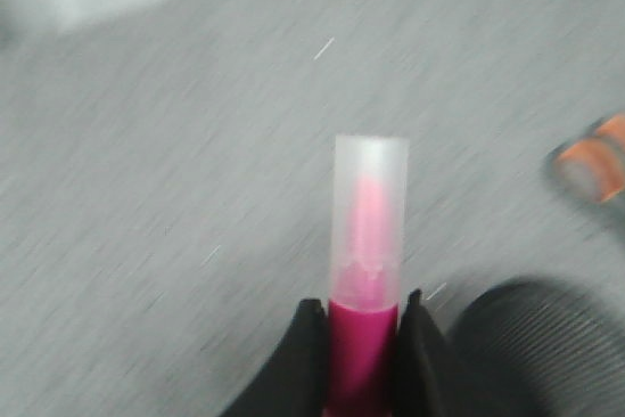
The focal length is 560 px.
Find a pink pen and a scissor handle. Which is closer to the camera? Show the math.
Pink pen: at (370, 168), depth ≈ 11.0 cm
Scissor handle: at (623, 129), depth ≈ 40.5 cm
Compare the depths: 11.0 < 40.5
Closer: pink pen
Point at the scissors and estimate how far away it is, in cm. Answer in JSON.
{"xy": [618, 168], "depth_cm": 38.6}
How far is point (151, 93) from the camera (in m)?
0.371
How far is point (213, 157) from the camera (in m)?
0.354
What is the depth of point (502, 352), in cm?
23.9
